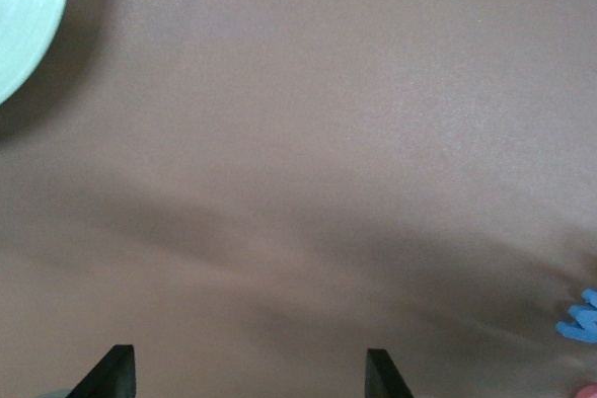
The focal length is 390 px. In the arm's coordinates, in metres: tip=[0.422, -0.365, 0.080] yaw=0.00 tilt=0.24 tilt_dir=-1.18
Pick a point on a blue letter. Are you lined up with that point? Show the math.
Blue letter: pixel (581, 317)
Going straight down, the gripper lands at: (245, 275)
Gap right in the picture ~ 0.235 m
Gap up in the picture ~ -0.047 m
Picture right, in the arm's axes = (cos(yaw), sin(yaw)) = (cos(0.00), sin(0.00)) = (1.000, 0.000)
Picture up, in the arm's axes = (-sin(yaw), cos(yaw)) = (0.000, 1.000)
Move = gap right * picture right + gap up * picture up = 0.235 * (1.000, 0.000) + (-0.047) * (0.000, 1.000) = (0.235, -0.047) m
Goal = tip + move = (0.422, -0.365) + (0.235, -0.047) = (0.657, -0.412) m
Length of the move = sqrt(0.235**2 + (-0.047)**2) = 0.240 m
Lined up (within 0.02 m)? 0.240 >= 0.02, so no
